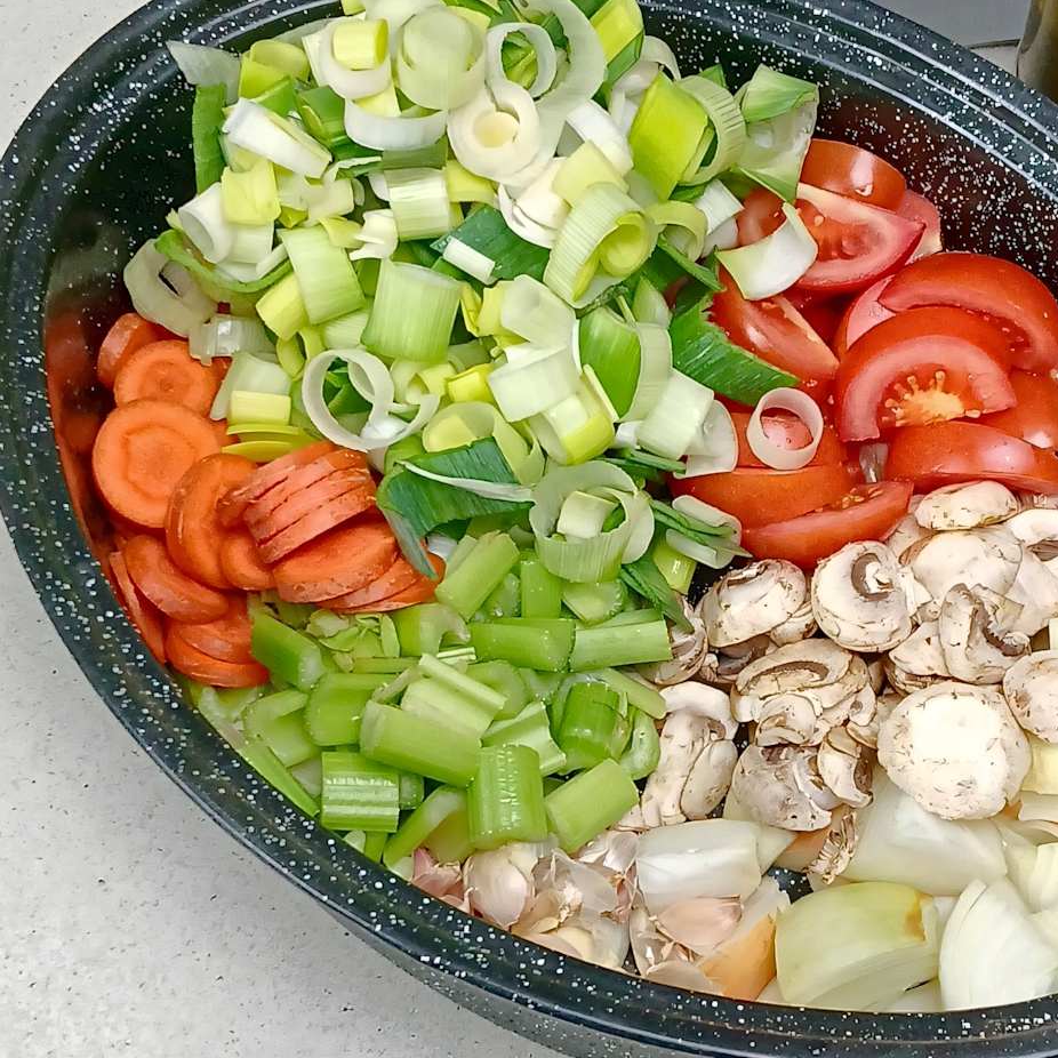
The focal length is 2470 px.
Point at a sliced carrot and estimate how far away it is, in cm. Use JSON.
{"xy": [203, 517], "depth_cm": 68.8}
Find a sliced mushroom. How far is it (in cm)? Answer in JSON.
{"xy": [954, 751], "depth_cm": 66.1}
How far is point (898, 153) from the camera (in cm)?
75.1
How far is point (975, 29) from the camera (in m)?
0.845
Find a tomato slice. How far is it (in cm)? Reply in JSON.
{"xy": [974, 459], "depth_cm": 70.8}
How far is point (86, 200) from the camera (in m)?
0.704
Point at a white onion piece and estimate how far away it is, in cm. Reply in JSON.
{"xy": [921, 846], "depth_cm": 67.1}
